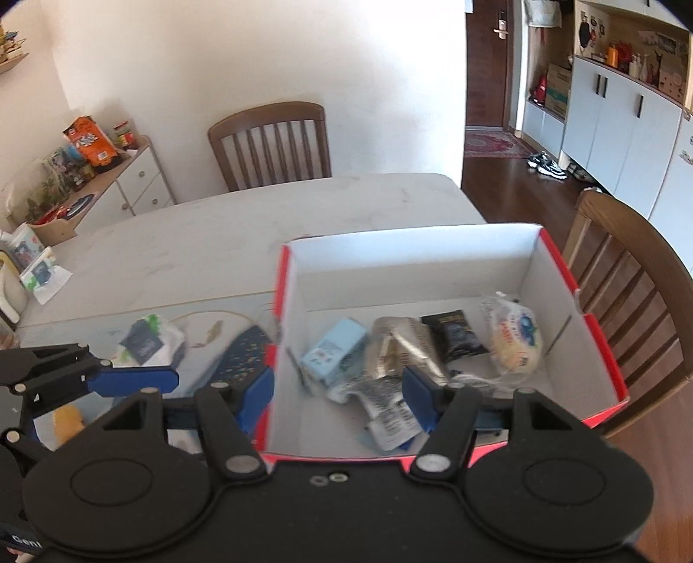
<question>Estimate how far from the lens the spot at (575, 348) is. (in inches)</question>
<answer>9.4 in from the camera.</answer>
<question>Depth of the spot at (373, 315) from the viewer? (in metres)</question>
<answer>Roughly 0.381 m.</answer>
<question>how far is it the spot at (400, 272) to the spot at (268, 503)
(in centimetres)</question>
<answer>They're about 32.0 cm apart.</answer>
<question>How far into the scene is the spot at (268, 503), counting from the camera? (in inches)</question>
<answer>About 1.8 in.</answer>
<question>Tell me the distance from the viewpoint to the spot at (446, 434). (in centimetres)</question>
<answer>Roughly 6.8 cm from the viewpoint.</answer>
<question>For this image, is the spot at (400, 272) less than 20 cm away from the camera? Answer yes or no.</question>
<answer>No</answer>
